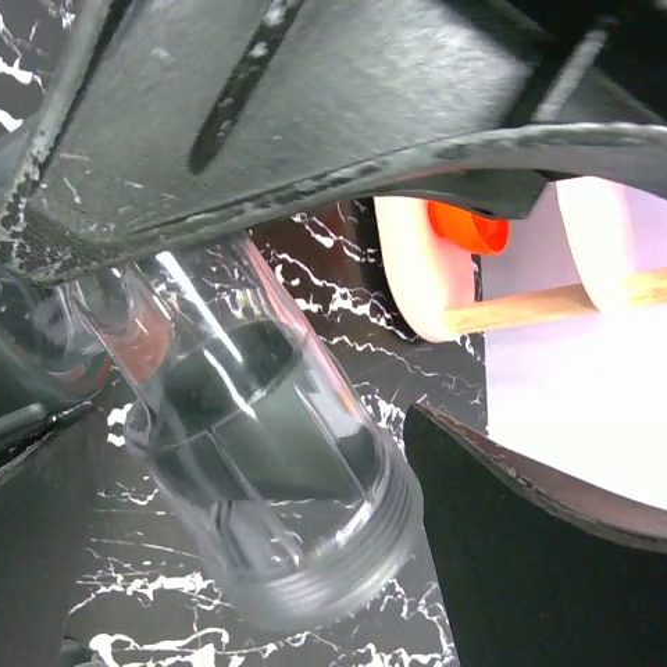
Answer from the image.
Operator: For this image, determine the depth of the translucent tube at (x=249, y=418). [centimeters] Just the number.
Robot: 10.3
